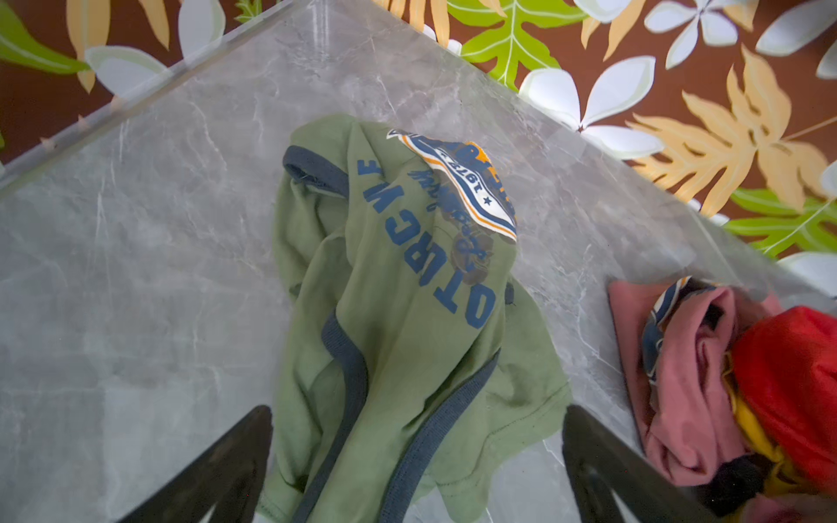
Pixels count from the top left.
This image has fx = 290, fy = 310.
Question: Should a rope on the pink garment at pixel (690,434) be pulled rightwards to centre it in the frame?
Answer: No

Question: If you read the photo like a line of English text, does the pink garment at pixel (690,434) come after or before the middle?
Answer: After

